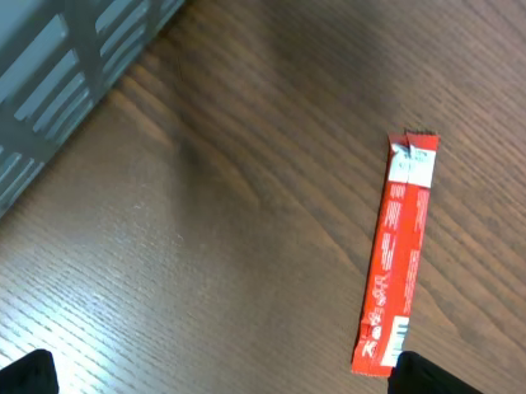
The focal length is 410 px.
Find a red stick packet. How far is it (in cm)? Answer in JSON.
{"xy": [413, 146], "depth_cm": 26.2}
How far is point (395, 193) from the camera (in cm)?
25.9
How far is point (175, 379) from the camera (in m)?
0.25
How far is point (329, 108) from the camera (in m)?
0.26
